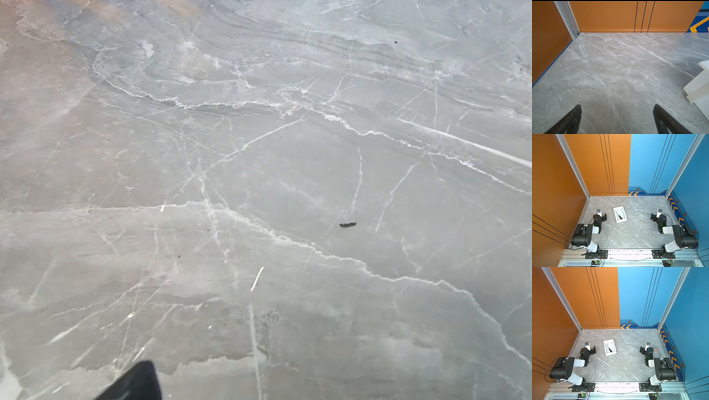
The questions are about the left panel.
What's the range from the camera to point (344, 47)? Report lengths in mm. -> 294 mm.
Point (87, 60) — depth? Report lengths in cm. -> 34.0 cm.
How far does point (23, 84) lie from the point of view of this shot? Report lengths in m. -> 0.334 m.
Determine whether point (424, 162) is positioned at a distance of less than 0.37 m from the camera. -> Yes.
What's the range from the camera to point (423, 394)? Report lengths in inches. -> 6.0 in.
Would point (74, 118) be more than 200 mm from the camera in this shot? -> Yes.
